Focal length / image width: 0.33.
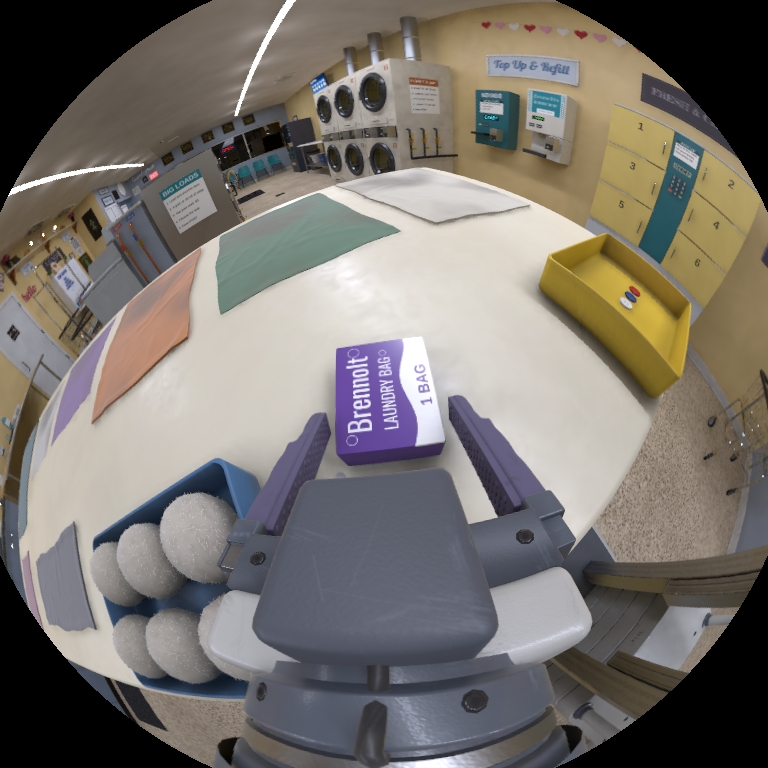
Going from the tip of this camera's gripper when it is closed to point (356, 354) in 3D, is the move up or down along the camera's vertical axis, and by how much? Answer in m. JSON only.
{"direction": "up", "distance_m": 0.043}

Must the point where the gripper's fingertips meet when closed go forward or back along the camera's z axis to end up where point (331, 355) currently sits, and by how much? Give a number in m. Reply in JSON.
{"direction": "forward", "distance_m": 0.065}

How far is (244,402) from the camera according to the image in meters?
0.21

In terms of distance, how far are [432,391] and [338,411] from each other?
0.06 m

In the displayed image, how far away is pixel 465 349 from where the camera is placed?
22.0cm

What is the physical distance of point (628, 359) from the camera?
0.18 m

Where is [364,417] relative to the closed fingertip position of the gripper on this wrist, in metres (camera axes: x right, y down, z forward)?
(-0.015, 0.000, -0.007)

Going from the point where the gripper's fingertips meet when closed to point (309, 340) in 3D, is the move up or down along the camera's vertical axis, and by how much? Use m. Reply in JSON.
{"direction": "up", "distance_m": 0.065}

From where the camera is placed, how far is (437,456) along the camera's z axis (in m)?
0.17

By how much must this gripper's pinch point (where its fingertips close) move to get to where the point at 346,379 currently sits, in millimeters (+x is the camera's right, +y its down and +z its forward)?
(-29, -24, 10)

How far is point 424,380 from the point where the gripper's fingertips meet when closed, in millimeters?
34

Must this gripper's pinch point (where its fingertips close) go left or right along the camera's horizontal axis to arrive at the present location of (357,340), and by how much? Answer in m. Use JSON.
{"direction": "left", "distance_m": 0.028}

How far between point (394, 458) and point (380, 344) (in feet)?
0.28

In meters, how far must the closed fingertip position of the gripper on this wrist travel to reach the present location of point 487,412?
0.08

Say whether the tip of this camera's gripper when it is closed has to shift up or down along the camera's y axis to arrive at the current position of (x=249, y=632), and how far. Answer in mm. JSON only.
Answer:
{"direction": "down", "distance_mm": 29}

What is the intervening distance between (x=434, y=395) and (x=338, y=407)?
0.210ft

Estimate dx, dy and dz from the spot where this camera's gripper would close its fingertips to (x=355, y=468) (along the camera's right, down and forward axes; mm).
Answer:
(-23, 40, 8)

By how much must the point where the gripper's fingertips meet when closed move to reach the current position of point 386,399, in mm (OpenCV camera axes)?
(-1, -11, -2)

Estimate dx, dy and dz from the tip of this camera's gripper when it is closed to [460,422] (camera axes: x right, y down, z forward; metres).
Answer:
(0.040, 0.000, -0.032)

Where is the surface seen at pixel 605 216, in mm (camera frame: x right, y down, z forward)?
(1727, -1306, 1114)
